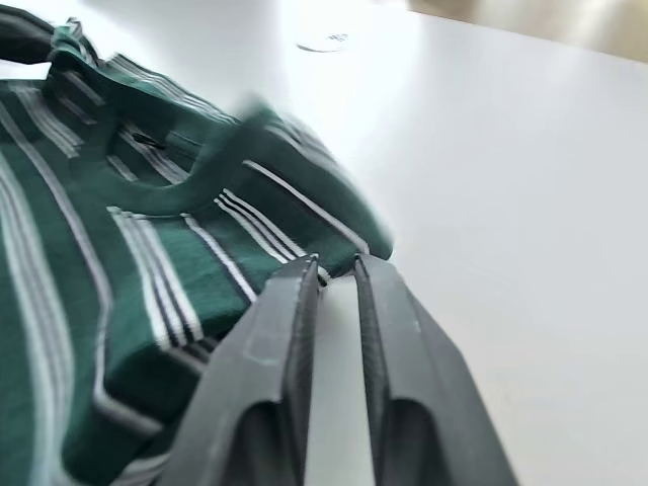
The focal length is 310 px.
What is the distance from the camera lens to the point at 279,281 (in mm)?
78

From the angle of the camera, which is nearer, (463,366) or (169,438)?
(463,366)

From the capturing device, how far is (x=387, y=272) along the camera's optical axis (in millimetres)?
81

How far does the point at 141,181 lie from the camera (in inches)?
7.32

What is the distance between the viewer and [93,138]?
0.215 meters

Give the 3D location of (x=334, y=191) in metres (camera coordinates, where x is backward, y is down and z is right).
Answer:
(-0.126, -0.027, 0.003)

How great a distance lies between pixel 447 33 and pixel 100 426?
0.416m

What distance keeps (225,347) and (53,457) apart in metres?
0.113

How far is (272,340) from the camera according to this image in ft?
0.205

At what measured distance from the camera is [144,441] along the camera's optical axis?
111 millimetres

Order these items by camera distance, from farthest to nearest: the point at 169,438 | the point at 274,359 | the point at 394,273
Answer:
the point at 169,438 > the point at 394,273 > the point at 274,359

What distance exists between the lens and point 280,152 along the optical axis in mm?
138

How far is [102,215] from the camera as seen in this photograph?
0.560 feet

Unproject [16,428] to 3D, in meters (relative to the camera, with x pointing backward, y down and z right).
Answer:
(-0.120, 0.069, -0.125)

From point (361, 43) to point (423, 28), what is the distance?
0.242 feet

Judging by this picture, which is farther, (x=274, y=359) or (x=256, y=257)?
(x=256, y=257)

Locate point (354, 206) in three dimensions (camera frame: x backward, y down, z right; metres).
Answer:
(-0.125, -0.021, 0.011)

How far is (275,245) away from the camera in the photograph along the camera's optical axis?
0.451ft

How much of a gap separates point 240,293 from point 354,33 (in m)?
0.343

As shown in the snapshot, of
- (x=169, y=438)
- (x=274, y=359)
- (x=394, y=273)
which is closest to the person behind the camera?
(x=274, y=359)

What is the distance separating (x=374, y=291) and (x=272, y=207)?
0.085 meters

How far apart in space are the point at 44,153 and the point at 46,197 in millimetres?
52
